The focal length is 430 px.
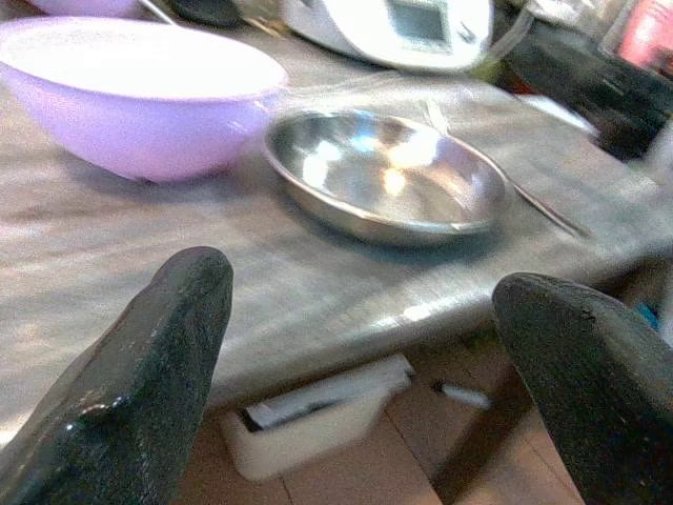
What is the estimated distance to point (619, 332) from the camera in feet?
0.216

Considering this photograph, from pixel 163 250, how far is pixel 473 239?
16.6cm

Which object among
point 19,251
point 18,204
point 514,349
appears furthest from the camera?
point 18,204

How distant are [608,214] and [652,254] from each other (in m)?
0.040

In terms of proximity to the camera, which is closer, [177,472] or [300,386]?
[177,472]

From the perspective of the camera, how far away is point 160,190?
0.743 ft

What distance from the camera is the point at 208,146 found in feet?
0.705

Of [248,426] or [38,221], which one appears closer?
[38,221]

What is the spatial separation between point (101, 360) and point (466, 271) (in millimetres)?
190

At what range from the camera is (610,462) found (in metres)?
0.064

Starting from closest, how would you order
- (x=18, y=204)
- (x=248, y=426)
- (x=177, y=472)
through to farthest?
(x=177, y=472) < (x=18, y=204) < (x=248, y=426)

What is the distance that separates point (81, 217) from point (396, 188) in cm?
17.7

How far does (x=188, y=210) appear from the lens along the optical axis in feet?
0.711

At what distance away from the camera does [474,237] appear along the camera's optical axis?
0.249m

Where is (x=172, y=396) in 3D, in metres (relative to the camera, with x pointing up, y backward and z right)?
(-0.023, -0.067, -0.026)

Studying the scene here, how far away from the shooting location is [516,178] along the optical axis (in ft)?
1.092

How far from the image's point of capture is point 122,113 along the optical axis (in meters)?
0.182

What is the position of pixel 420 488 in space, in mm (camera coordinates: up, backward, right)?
(-479, -852, 161)

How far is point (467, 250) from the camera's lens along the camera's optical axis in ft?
0.781

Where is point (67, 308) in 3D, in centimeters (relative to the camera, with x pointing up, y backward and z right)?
(-2.2, -15.5, -9.9)

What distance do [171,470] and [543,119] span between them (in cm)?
54.9

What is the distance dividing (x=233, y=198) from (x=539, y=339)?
0.605 ft

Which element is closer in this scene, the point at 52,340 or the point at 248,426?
the point at 52,340
